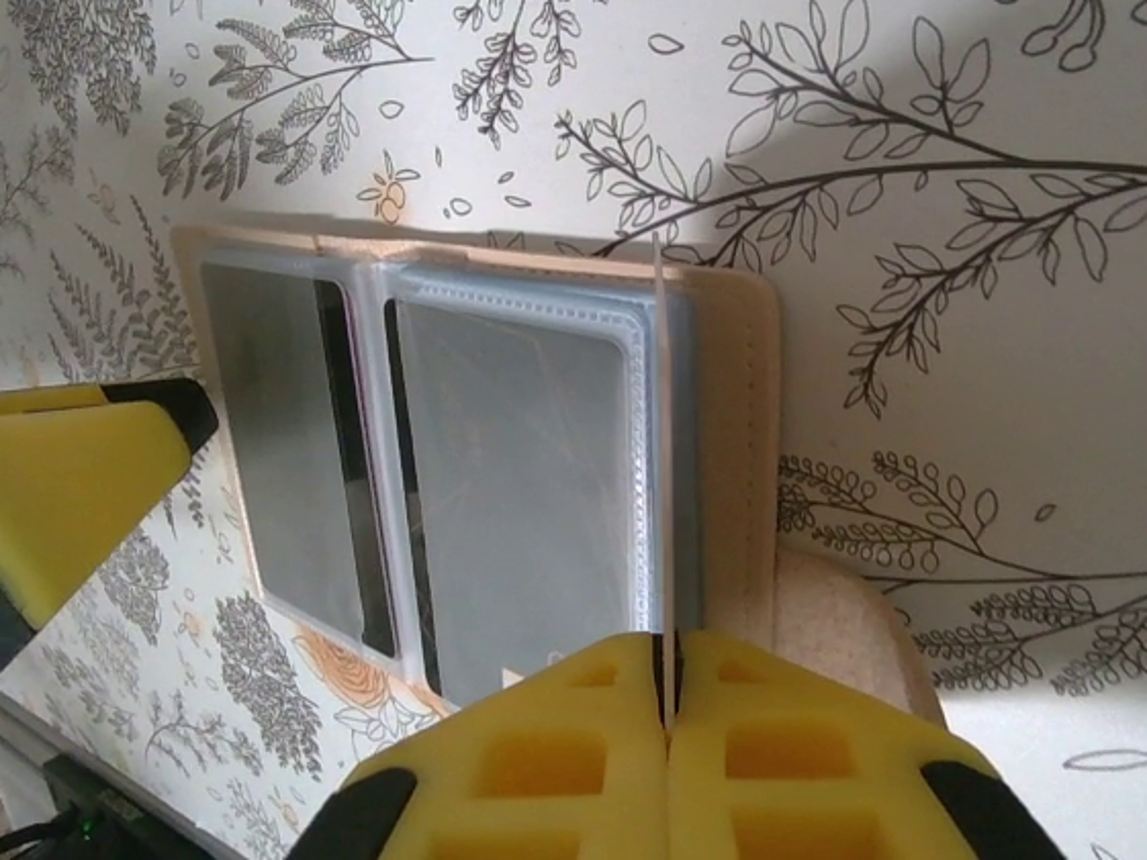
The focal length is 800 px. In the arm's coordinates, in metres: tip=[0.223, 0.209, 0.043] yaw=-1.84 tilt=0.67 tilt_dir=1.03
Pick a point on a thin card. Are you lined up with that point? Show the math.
Thin card: pixel (663, 454)
Spot straight below the gripper: (787, 568)
Offset right in the picture ≈ -0.014 m
Offset up in the picture ≈ 0.019 m
Picture right, in the arm's axes = (cos(yaw), sin(yaw)) = (cos(-1.84), sin(-1.84)) = (-0.266, -0.964)
Picture up, in the arm's axes = (-sin(yaw), cos(yaw)) = (0.964, -0.266)
Move = offset right × picture right + offset up × picture up = -0.014 × (-0.266, -0.964) + 0.019 × (0.964, -0.266) = (0.022, 0.008) m
Target = tip + move = (0.223, 0.209) + (0.022, 0.008) = (0.245, 0.217) m
Distance to move = √(0.022² + 0.008²) = 0.023 m
Lined up (within 0.02 m)? 0.023 ≥ 0.02, so no
